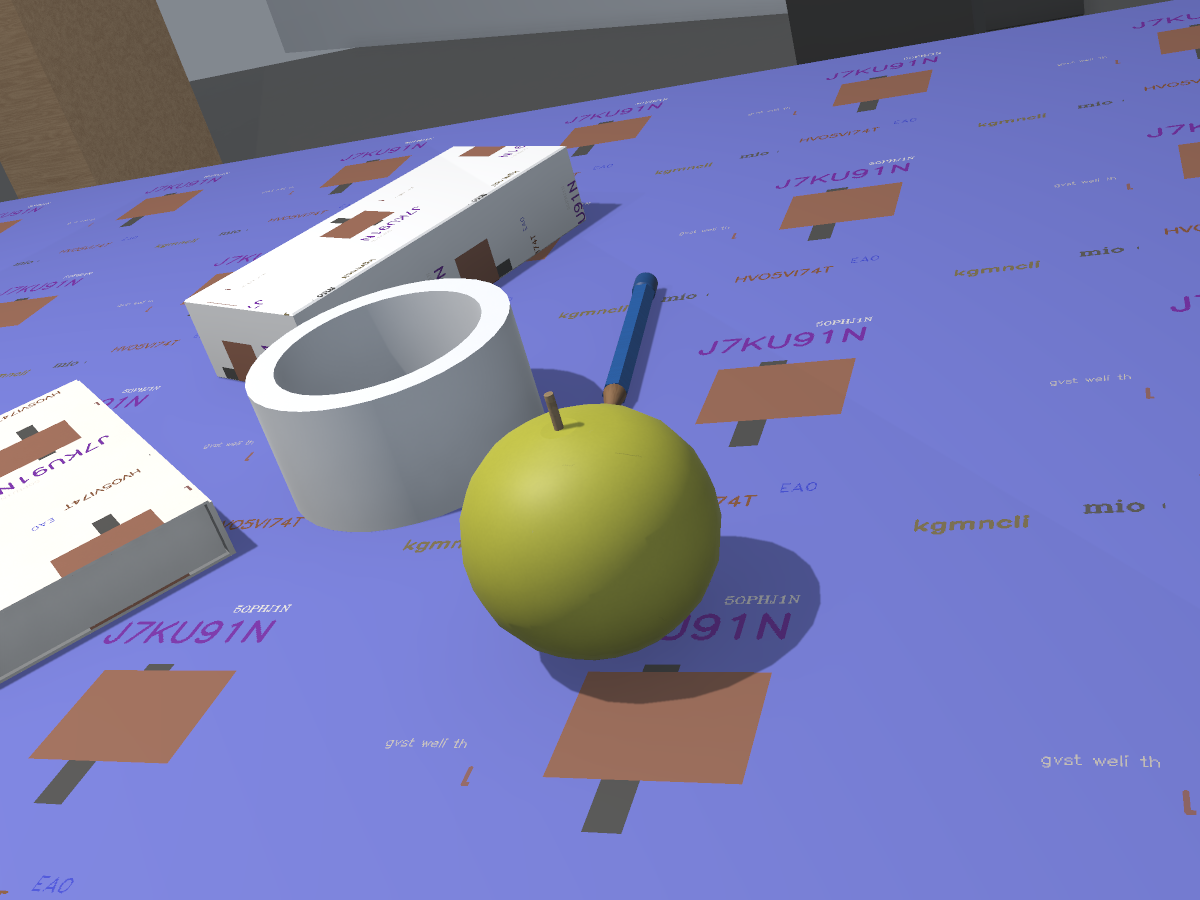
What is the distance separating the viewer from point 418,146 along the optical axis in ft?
2.820

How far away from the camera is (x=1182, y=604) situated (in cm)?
31.5

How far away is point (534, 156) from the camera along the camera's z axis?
24.91 inches

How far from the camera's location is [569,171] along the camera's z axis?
25.20 inches

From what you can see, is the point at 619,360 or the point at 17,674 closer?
the point at 17,674

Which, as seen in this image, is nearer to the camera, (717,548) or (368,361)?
(717,548)

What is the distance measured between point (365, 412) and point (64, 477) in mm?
145

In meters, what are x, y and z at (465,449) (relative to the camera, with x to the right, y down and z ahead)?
(-0.045, 0.000, 0.436)

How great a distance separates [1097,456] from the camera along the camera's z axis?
37.5 cm

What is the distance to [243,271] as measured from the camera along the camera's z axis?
1.948 feet

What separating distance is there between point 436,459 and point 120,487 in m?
0.124

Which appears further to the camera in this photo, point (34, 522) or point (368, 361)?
point (368, 361)

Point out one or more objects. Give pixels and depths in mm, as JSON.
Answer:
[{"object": "box", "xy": [395, 245], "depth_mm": 571}, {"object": "pencil", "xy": [630, 339], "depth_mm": 500}]

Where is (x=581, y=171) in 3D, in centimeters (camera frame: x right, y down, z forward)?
(-1.0, -15.4, 72.5)

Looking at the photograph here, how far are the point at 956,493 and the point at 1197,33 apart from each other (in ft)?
1.358

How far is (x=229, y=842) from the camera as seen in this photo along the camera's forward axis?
329 mm

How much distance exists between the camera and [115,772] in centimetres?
36.5

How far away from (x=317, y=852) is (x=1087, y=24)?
62.2 cm
